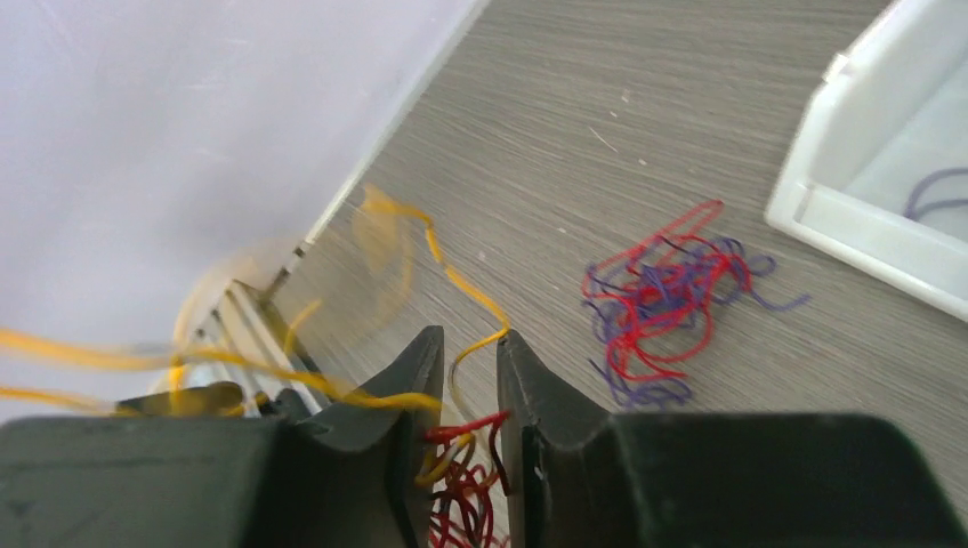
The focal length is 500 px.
the white plastic bin @ (881, 137) L-R distance from jaws (millimetres) = right by 213
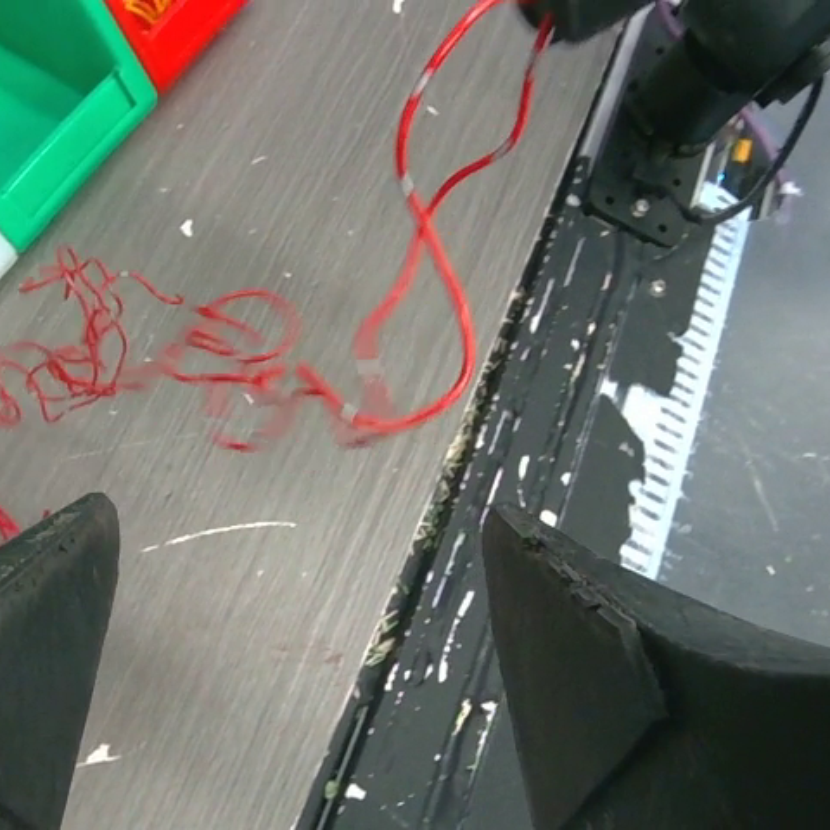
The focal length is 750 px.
the green bin @ (6, 82) L-R distance from jaws (millimetres) = left by 172
